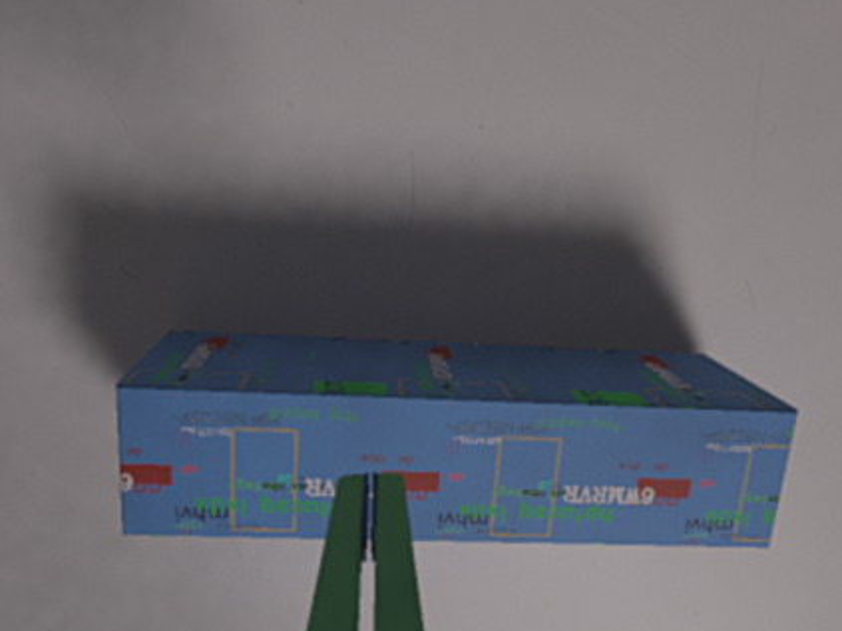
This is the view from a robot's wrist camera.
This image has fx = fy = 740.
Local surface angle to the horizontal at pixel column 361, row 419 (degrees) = 0
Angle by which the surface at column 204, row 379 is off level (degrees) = 89
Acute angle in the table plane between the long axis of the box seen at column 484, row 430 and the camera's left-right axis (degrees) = 4
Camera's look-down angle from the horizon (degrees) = 77
